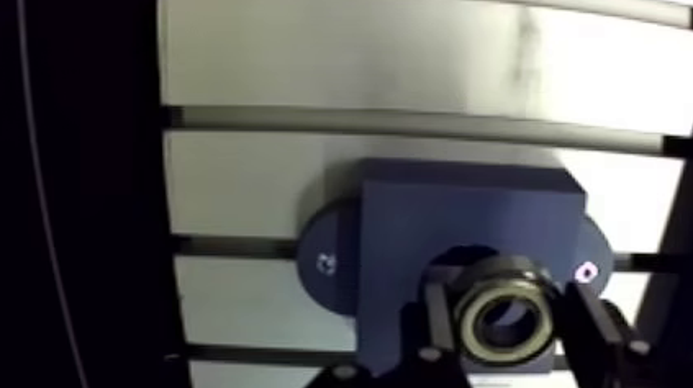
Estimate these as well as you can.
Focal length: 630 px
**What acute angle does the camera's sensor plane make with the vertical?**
70 deg

